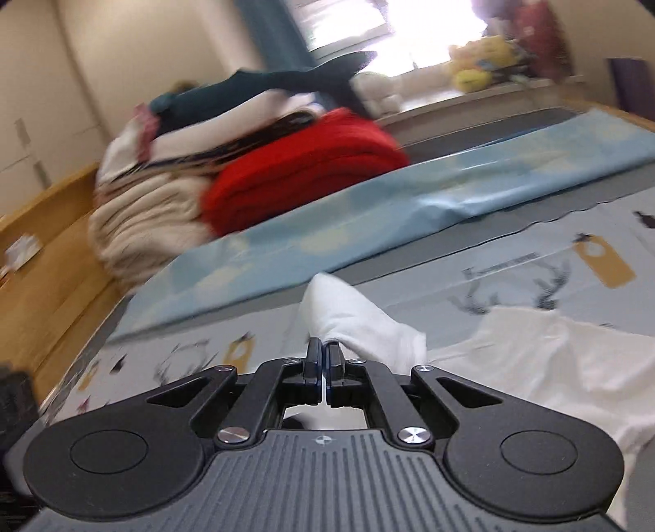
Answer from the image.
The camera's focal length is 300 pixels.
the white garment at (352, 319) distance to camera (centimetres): 15.4
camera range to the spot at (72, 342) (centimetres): 84.0
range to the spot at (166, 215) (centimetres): 89.7
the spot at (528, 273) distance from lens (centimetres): 36.9
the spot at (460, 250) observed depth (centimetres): 48.6
